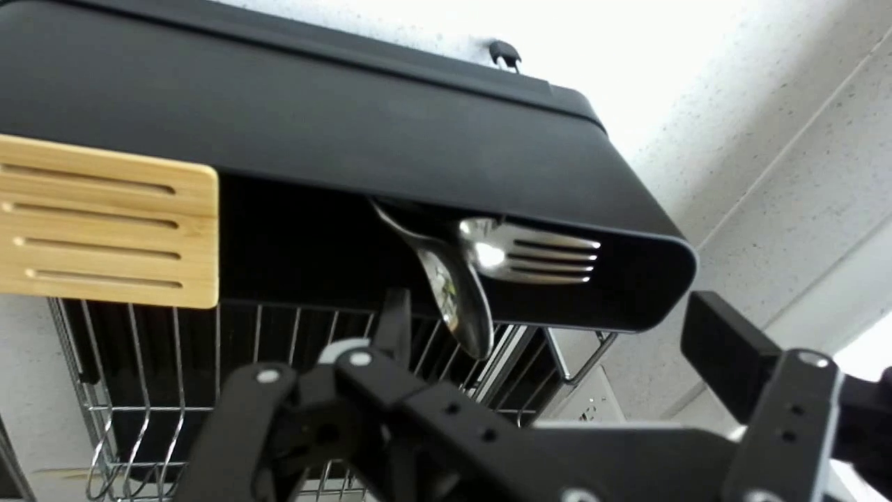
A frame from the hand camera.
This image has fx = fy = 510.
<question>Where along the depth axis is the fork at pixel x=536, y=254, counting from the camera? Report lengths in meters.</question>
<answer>It's about 0.196 meters away.</answer>
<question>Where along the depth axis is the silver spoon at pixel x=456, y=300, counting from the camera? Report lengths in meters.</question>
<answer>It's about 0.207 meters away.</answer>
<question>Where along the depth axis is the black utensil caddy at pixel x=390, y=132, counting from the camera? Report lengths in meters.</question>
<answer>It's about 0.204 meters away.</answer>
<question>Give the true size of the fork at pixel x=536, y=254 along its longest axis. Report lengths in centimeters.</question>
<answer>Approximately 5.4 centimeters.</answer>
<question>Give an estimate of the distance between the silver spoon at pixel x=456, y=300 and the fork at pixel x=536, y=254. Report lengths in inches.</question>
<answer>That's roughly 1.5 inches.</answer>
